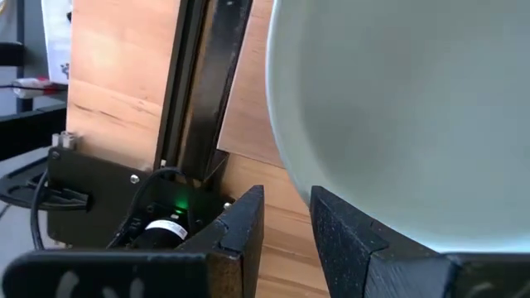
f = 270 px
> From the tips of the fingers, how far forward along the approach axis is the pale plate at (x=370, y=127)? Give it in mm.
33 mm
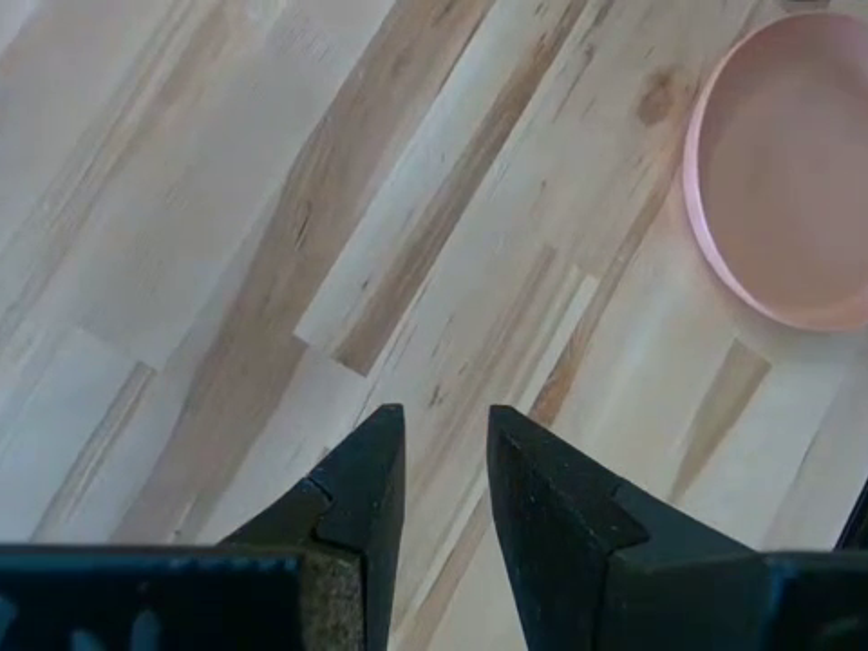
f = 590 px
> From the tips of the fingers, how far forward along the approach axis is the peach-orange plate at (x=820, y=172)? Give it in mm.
279 mm
